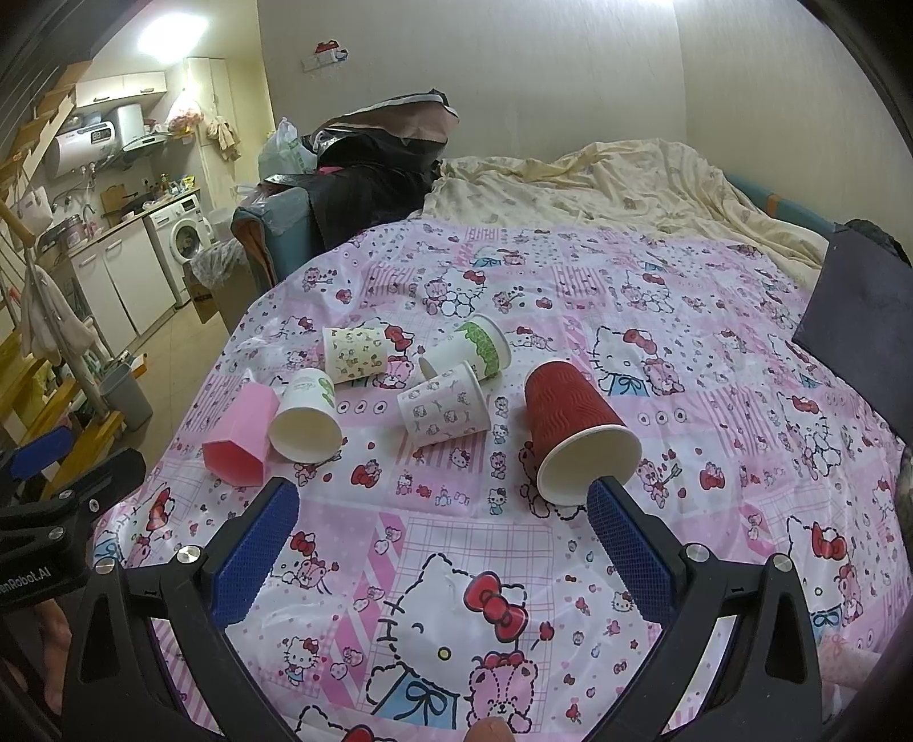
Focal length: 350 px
If this photo were printed as a transparency, would the pink faceted cup at pixel (x=238, y=434) appear on the right or left when viewed face-up?
Left.
The pink faceted cup at pixel (x=238, y=434) lands on which side, right or left, if the image is flipped side-to-side?
Right.
Which appears later when sweeping across the photo from left to right, the yellow-print cup at pixel (x=356, y=353) or the red ribbed cup at pixel (x=576, y=422)?
The red ribbed cup.
Counting pixel columns from the left edge, does the white paper cup at pixel (x=304, y=416) come after the middle column?
No.
